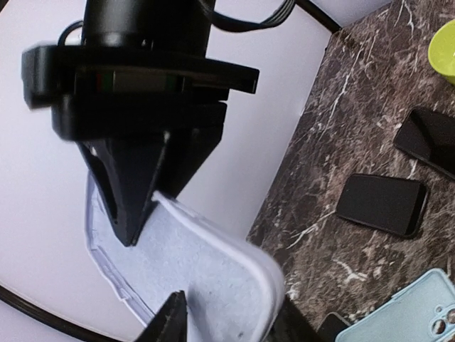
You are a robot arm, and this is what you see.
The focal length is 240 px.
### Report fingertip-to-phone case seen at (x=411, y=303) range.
Around 23.6 cm

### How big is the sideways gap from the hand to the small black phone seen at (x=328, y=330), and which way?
2.9 cm right

